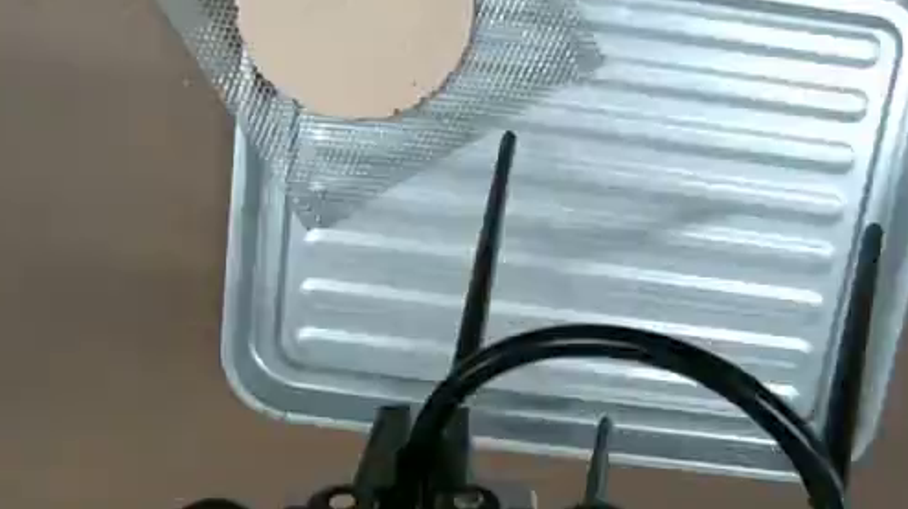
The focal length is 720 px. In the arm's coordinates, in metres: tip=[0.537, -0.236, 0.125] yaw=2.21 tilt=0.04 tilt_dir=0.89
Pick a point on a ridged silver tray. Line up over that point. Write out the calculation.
Ridged silver tray: at (769, 107)
Where the gripper would land: (445, 289)
Gap right in the image ≈ 0.122 m
Gap up in the image ≈ 0.070 m
Image right, in the arm's axes = (cos(yaw), sin(yaw)) = (cos(2.21), sin(2.21)) = (-0.597, 0.803)
Image up, in the arm's axes = (-sin(yaw), cos(yaw)) = (-0.803, -0.597)
Move = gap right × image right + gap up × image up = 0.122 × (-0.597, 0.803) + 0.070 × (-0.803, -0.597) = (-0.129, 0.056) m
Target = tip + move = (0.537, -0.236) + (-0.129, 0.056) = (0.408, -0.180) m
Length of the move = √((-0.129)² + 0.056²) = 0.141 m
Lined up already (within 0.02 m)? 0.141 ≥ 0.02, so no
